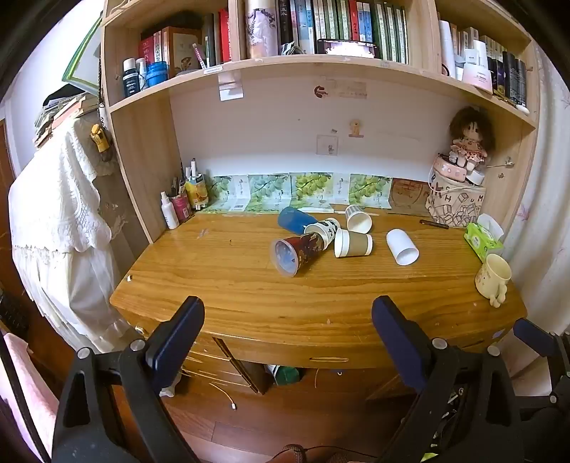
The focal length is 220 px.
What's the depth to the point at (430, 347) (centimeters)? 6.4 centimeters
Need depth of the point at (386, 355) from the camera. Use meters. 0.370 meters
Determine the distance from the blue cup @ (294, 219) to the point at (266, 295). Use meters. 0.233 meters
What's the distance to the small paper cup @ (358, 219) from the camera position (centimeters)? 57.8 centimeters
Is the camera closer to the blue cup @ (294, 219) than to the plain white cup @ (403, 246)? no
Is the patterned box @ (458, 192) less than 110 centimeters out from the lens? yes
